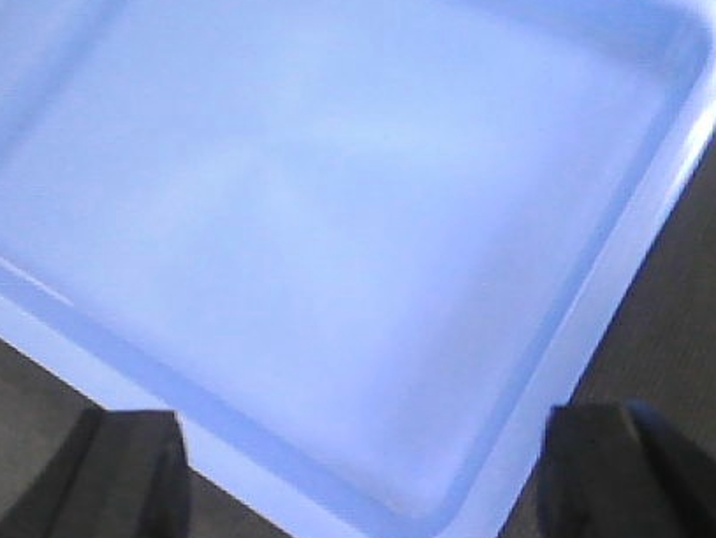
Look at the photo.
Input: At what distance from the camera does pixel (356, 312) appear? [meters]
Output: Around 0.370 meters
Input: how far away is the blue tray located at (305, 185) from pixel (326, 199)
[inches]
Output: Around 0.5 inches
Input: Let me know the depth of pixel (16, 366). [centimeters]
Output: Around 40.4 centimeters
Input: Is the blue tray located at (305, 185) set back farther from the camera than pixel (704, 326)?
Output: Yes
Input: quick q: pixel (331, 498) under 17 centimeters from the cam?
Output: No
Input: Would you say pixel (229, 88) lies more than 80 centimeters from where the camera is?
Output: No
